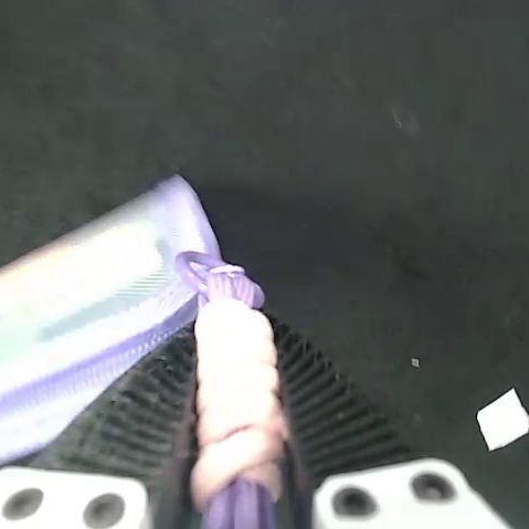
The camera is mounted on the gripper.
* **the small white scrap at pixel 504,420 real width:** 26 mm
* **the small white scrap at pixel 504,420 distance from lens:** 260 mm
